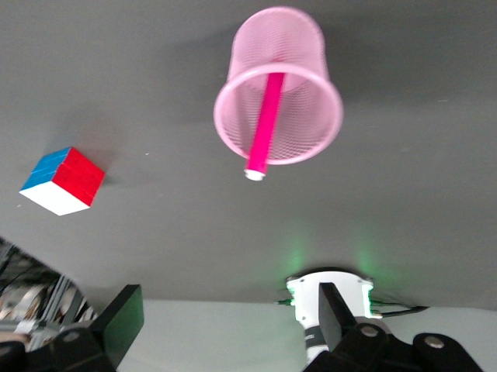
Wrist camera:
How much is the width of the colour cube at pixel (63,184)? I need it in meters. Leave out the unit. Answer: 0.086
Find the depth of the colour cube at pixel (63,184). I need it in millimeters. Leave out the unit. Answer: 369
